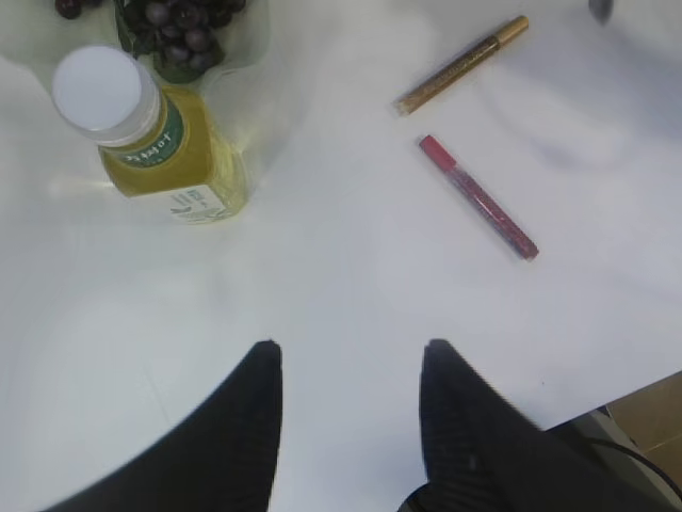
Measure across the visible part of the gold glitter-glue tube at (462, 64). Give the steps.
True size ≈ 13.0 cm
Opposite edges: (399, 110), (527, 19)
Size in the image = √((527 − 399)² + (110 − 19)²) = 157 px
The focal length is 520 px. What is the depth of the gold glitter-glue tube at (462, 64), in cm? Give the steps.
Depth = focal length × true size / size in the image = 520 × 13.0 / 157 = 43.1 cm
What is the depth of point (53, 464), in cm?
40.1
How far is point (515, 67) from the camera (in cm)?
44.3
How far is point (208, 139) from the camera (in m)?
0.29
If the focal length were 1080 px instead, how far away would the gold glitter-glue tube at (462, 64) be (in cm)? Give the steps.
Depth = focal length × true size / size in the image = 1080 × 13.0 / 157 = 89.4 cm
